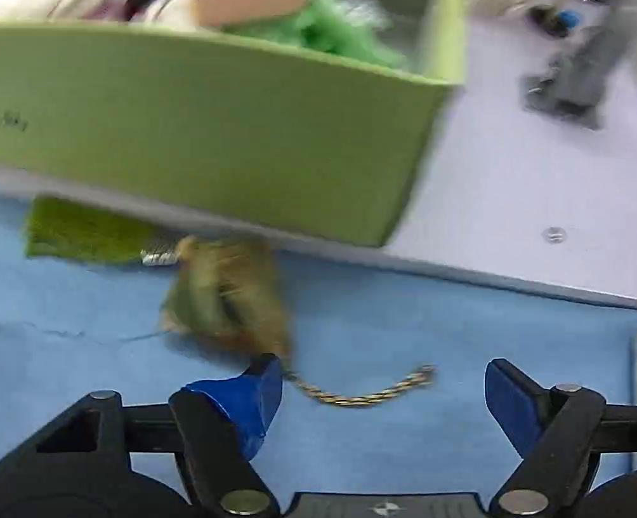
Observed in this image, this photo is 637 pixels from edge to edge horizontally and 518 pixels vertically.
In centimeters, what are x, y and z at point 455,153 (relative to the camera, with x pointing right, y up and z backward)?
(6.0, 4.7, -20.1)

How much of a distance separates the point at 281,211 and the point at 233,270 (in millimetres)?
27

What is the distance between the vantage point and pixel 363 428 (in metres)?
0.16

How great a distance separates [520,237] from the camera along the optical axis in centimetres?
18.5

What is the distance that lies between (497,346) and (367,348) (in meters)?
0.05

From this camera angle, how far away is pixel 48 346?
172mm

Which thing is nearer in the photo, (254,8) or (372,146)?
(372,146)

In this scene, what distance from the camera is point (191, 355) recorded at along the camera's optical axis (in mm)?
174

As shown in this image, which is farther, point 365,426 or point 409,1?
point 409,1

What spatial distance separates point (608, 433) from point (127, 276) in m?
0.18

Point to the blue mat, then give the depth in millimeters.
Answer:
[393,316], 181 millimeters

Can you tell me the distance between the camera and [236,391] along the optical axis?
0.10 m

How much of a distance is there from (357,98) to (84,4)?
142mm

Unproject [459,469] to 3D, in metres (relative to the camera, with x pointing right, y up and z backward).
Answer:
(0.050, -0.079, -0.158)

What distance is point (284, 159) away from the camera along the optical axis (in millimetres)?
139

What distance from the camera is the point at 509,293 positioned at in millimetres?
184

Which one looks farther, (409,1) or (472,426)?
(409,1)

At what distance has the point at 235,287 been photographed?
16.1 cm

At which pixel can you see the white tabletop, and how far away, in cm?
(532,189), 19.4 cm
